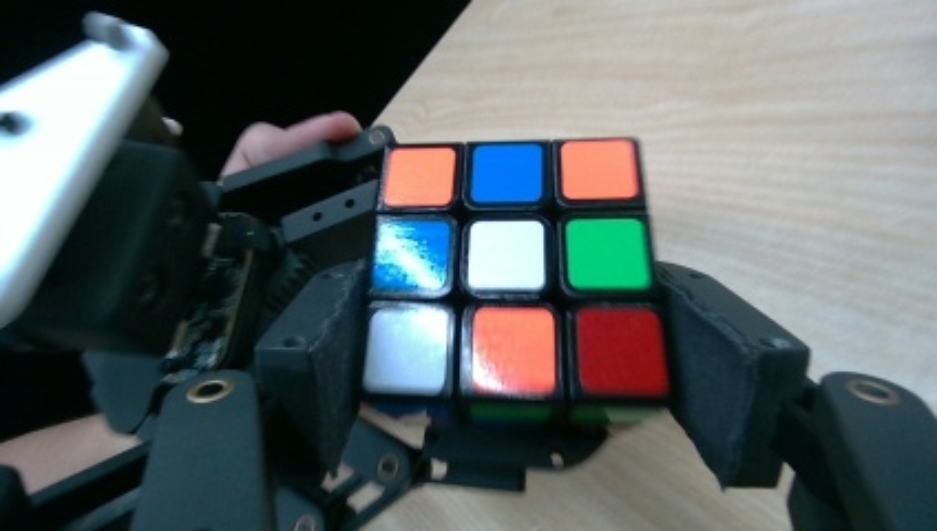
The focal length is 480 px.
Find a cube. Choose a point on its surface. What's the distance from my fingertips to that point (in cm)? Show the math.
Where the fingertips would meet: pixel (505, 293), depth ≈ 11.2 cm
Cube: pixel (507, 255), depth ≈ 8.4 cm
Forward = object depth - fingertip depth = 8.4 - 11.2 = -2.8 cm
Right of the fingertips ≈ -0.2 cm
Down from the fingertips ≈ -0.8 cm
Straight-line distance = √(forward² + right² + down²) = √((-2.8)² + (-0.2)² + (-0.8)²) = 2.9 cm
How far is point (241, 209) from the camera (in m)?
0.144
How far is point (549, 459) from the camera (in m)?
0.100
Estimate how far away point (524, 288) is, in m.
0.082
